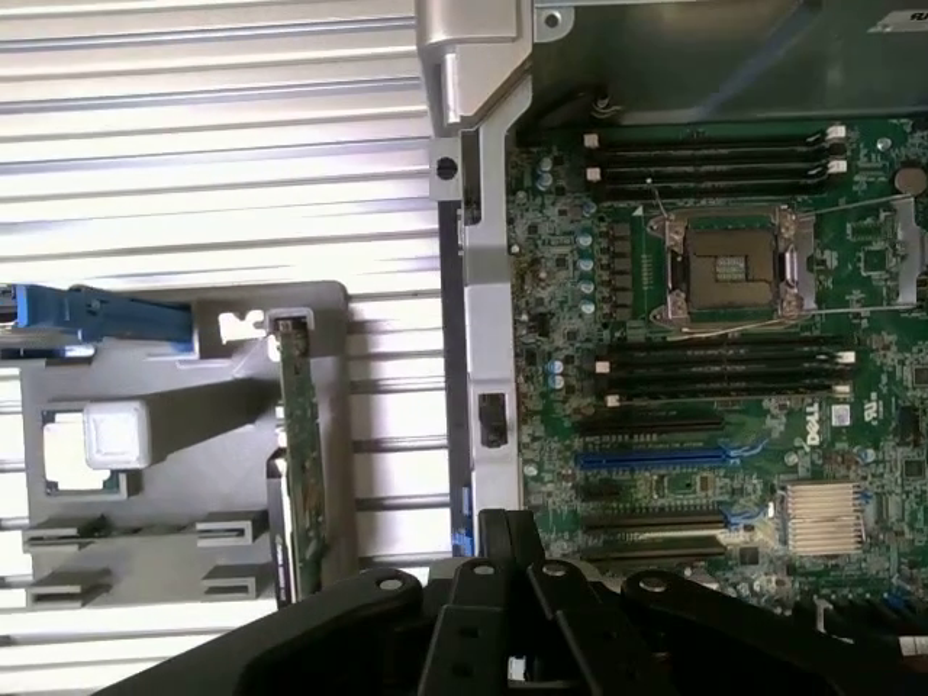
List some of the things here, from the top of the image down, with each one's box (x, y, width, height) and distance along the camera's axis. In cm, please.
- gray metal computer case: [416, 0, 512, 512]; 20.6 cm
- green computer motherboard: [508, 119, 420, 489]; 35.1 cm
- blue plastic part: [14, 284, 180, 67]; 24.5 cm
- white plastic cube: [84, 400, 68, 70]; 23.4 cm
- blue plastic part: [574, 448, 166, 22]; 35.2 cm
- silver heat sink: [786, 481, 77, 76]; 35.1 cm
- blue plastic part: [721, 506, 45, 23]; 35.6 cm

